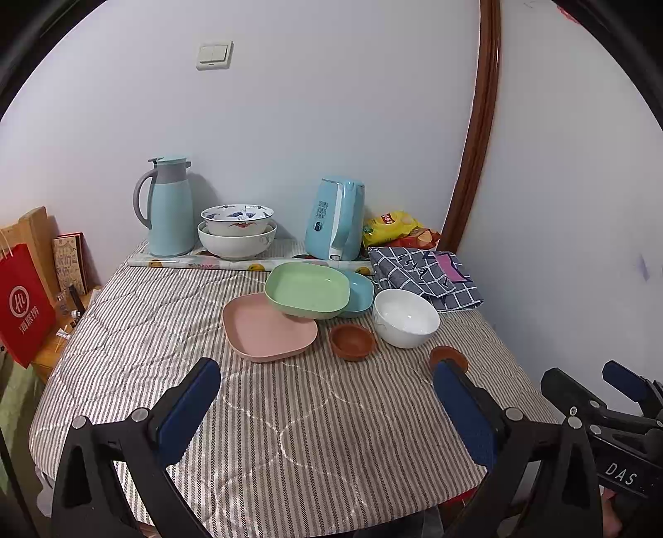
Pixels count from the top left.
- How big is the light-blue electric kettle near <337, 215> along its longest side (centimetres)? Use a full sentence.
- End to end, the light-blue electric kettle near <337, 215> spans about 19.4 centimetres.
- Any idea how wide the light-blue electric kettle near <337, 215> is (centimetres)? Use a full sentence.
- Edge to edge, the light-blue electric kettle near <337, 215> spans 13.0 centimetres.
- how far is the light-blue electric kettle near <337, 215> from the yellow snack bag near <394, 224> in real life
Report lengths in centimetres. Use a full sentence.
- The Euclidean distance from the yellow snack bag near <394, 224> to the light-blue electric kettle near <337, 215> measures 19.9 centimetres.
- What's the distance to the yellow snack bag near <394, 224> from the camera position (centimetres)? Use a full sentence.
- Relative to the camera, the yellow snack bag near <394, 224> sits at a depth of 67.6 centimetres.
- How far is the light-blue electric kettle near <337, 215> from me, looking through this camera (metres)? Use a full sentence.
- The range from the camera to the light-blue electric kettle near <337, 215> is 0.565 metres.
